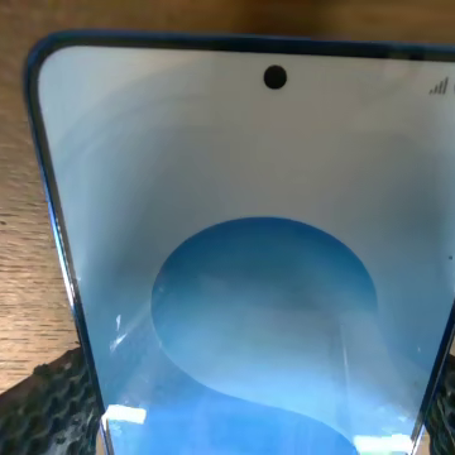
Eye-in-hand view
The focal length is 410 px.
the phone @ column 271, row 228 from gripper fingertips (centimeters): 4
